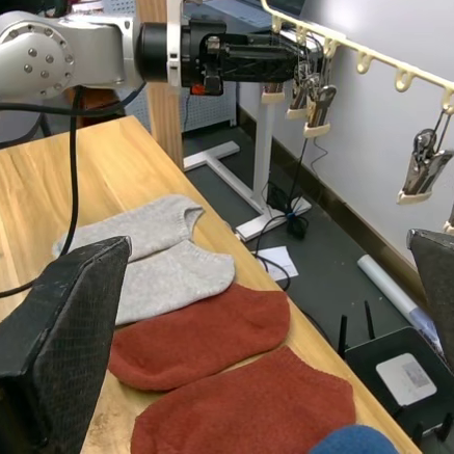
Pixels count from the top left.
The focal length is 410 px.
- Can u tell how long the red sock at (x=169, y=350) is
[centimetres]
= 17.1
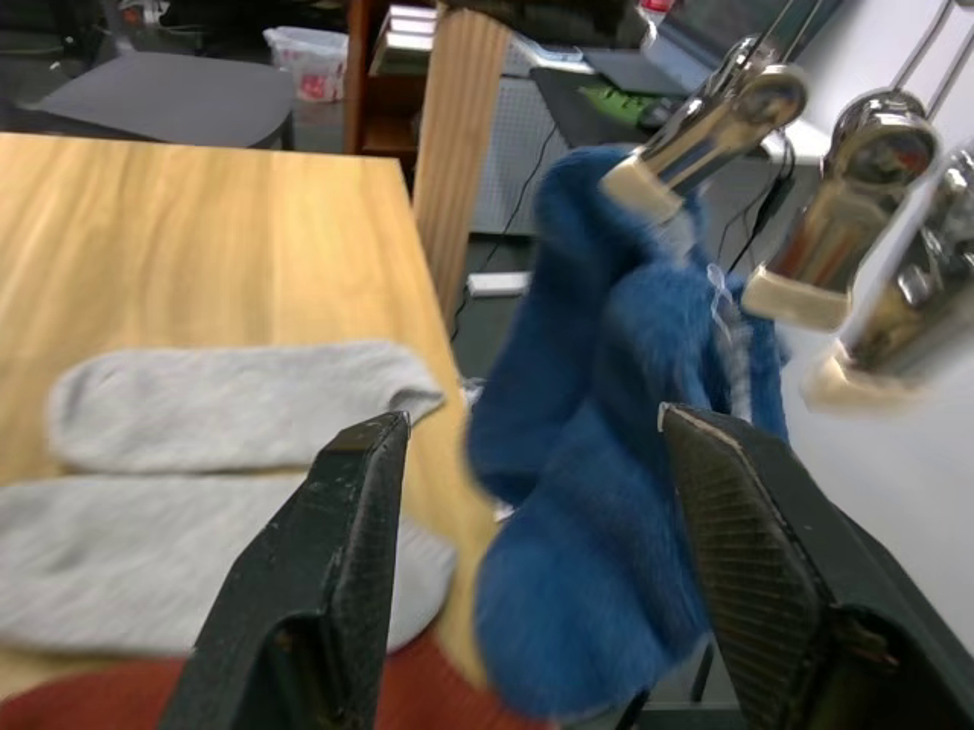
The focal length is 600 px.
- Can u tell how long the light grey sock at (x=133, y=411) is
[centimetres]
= 18.3
